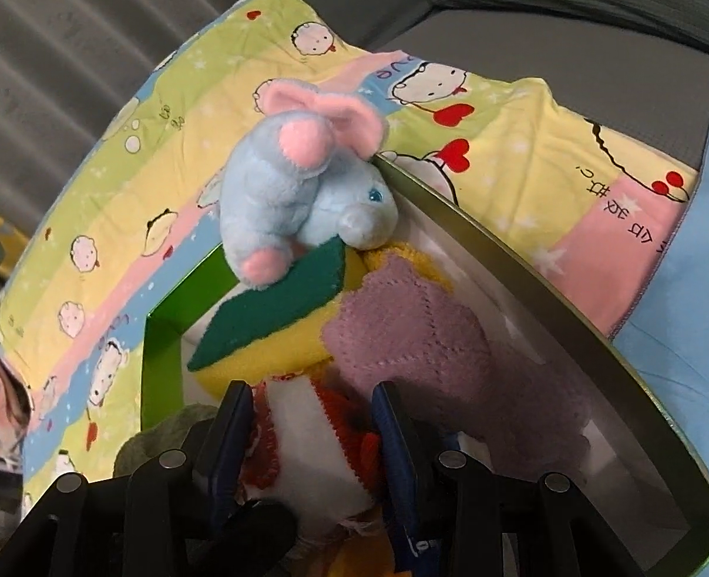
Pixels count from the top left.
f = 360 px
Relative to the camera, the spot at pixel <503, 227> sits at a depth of 21.6 cm.
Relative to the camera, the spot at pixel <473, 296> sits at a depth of 19.7 cm.
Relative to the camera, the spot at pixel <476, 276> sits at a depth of 19.1 cm.
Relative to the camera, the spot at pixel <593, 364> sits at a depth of 9.9 cm.
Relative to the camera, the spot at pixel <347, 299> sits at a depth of 14.0 cm.
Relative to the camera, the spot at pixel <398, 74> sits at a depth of 40.9 cm.
